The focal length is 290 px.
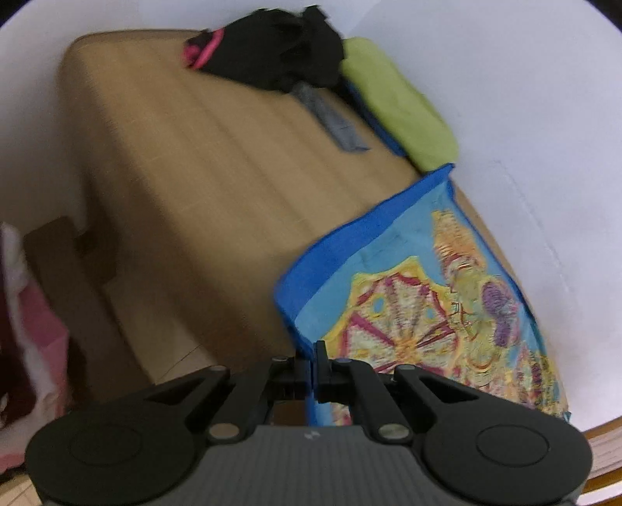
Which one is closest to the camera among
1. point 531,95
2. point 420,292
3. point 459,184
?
point 420,292

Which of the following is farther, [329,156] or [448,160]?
[448,160]

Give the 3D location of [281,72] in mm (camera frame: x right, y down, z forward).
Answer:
(-45, -320, 385)

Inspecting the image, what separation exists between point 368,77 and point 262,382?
65.4cm

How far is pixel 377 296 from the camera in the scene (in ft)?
1.02

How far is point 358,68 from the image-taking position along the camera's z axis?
1.687ft

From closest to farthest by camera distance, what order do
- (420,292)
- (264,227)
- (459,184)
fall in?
(264,227) → (420,292) → (459,184)

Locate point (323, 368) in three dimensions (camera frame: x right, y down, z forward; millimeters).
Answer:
(5, 36, 107)

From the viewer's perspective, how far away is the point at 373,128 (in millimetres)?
572

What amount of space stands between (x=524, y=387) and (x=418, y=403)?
62.4 cm

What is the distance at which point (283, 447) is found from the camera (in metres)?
0.05

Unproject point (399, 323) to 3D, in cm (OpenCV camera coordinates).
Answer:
(10.0, 5.5, 31.5)

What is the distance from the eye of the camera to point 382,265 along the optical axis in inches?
13.36

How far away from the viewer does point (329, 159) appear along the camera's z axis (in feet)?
1.25

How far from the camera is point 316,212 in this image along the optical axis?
1.020ft

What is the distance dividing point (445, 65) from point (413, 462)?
35.74 inches

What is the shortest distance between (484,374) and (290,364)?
16.47 inches

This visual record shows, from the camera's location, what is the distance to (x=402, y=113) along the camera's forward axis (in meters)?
0.57

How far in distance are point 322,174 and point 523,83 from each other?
0.70m

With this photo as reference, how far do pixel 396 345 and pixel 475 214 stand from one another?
69.7cm

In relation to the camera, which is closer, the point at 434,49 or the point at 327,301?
the point at 327,301

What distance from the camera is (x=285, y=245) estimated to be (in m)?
0.27
